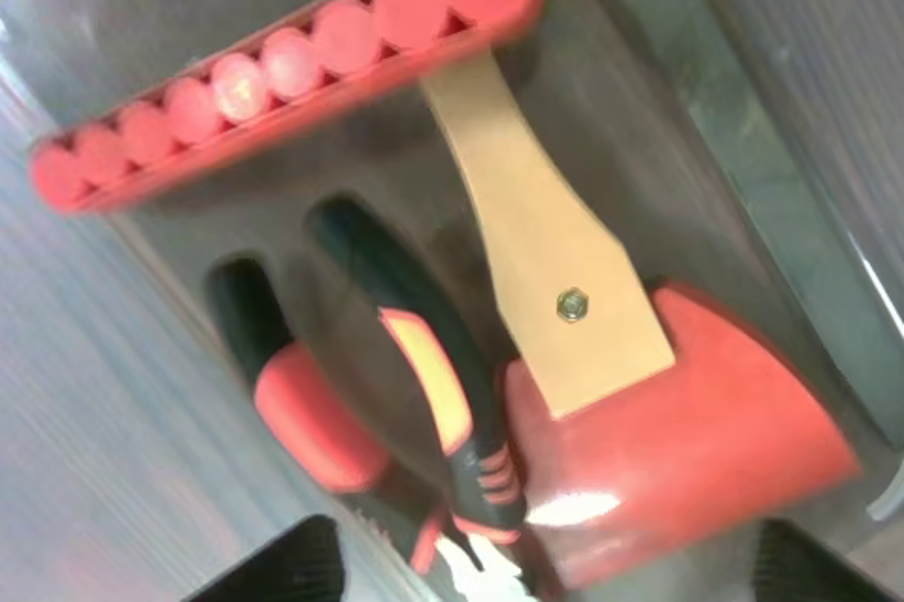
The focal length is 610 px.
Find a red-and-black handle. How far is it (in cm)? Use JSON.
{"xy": [419, 316], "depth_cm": 13.7}
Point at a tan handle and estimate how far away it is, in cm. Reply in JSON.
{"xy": [557, 257], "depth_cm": 14.9}
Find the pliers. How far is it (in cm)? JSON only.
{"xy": [457, 527], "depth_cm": 15.7}
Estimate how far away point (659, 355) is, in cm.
15.5
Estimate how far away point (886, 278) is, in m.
0.17
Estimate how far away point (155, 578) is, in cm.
18.1
